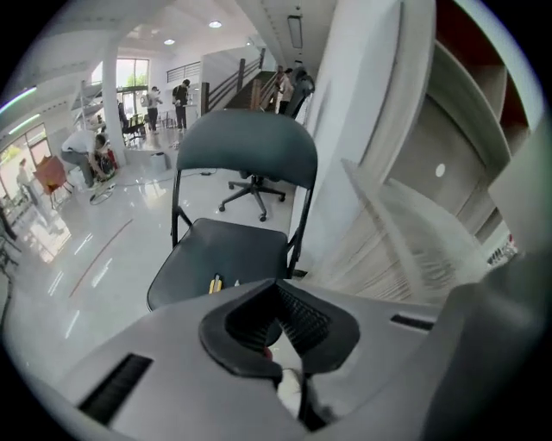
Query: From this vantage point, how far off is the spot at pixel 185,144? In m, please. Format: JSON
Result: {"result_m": 0.323}
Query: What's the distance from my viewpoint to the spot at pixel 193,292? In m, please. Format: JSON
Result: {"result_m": 0.295}
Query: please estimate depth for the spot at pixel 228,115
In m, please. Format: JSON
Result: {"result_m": 0.310}
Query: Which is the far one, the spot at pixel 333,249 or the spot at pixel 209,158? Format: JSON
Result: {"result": "spot at pixel 333,249"}
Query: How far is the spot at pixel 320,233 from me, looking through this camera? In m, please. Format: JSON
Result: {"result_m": 0.514}
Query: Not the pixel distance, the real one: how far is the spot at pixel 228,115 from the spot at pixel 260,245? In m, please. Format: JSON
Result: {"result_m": 0.433}
